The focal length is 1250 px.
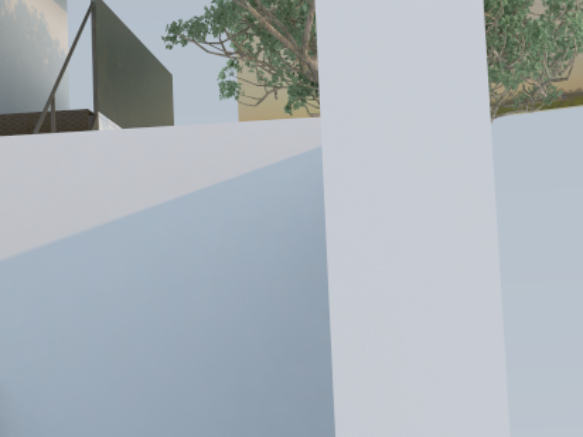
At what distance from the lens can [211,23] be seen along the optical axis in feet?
37.4

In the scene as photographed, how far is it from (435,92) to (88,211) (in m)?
4.56

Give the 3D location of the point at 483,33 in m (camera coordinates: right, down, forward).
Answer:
(0.55, -0.53, 3.57)

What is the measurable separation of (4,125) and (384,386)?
7510mm

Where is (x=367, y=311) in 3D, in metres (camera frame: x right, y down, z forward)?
(0.21, 0.26, 3.52)

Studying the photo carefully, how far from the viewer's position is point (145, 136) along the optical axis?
25.6 ft

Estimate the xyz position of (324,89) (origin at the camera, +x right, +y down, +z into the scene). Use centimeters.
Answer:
(10, -37, 360)

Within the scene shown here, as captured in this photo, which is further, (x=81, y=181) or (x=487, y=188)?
(x=81, y=181)

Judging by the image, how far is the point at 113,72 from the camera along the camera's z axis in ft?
36.7

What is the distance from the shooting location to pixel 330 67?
3609mm

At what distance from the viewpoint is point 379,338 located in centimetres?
351

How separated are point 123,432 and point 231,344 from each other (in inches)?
33.1

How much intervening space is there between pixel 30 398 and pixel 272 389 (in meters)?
1.49

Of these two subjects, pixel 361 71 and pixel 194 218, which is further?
pixel 194 218

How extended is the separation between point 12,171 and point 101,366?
1.35 metres

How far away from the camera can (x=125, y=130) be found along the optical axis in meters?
7.83

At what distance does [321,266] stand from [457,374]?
414 centimetres

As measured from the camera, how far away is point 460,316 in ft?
11.5

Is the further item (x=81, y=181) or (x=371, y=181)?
(x=81, y=181)

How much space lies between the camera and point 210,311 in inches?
301

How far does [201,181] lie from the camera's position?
7.74 m
